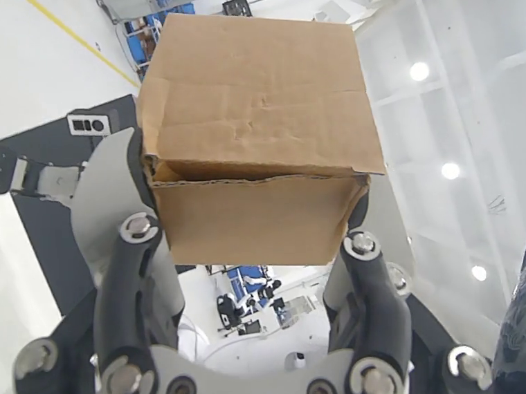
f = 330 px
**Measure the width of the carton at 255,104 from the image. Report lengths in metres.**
0.072 m

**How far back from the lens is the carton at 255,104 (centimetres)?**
10.6 cm

